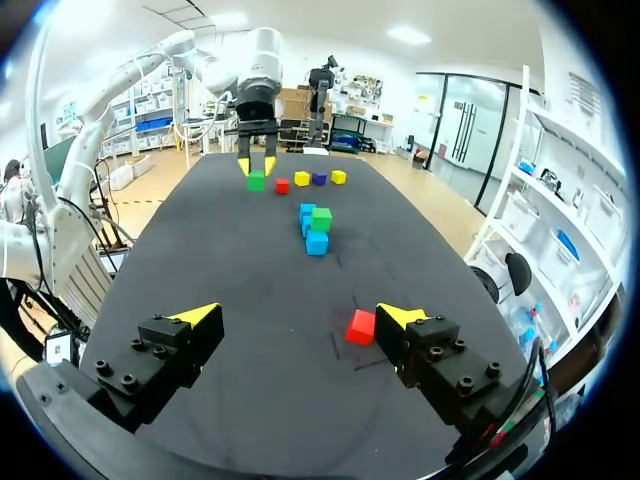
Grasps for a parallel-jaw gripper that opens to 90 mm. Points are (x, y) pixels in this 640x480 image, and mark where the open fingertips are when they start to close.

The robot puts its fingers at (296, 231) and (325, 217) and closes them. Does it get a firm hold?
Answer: Yes

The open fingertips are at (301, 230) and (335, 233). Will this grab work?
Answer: Yes

